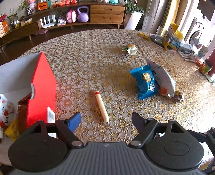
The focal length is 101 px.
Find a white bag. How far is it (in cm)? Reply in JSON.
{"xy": [162, 79], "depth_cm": 24.5}
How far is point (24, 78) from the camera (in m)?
0.207
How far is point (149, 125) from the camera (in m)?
0.086
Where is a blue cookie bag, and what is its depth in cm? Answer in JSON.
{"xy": [146, 82], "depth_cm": 23.7}
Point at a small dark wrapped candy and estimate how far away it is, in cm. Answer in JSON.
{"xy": [178, 96], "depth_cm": 23.7}
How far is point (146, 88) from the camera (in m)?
0.238
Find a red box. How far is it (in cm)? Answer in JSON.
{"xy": [41, 86], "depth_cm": 16.0}
